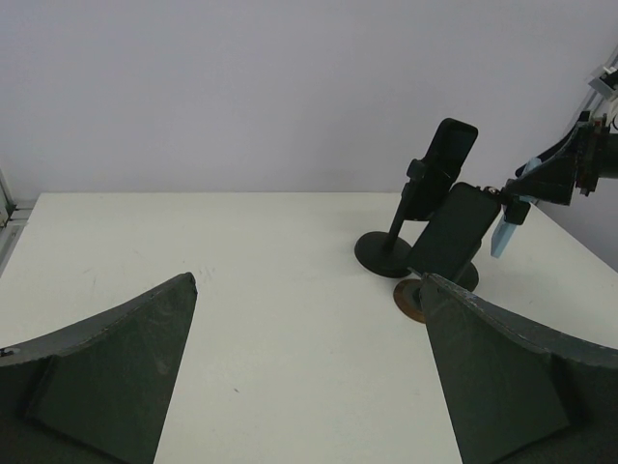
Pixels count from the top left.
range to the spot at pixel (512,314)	4 in
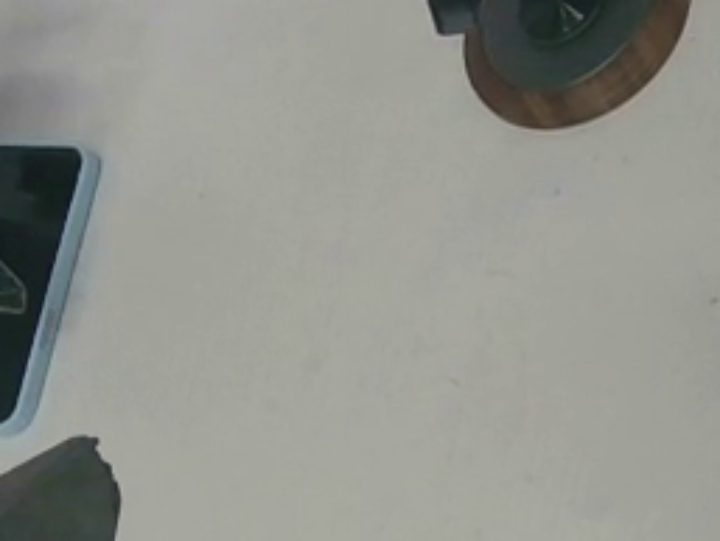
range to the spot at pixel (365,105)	19 in
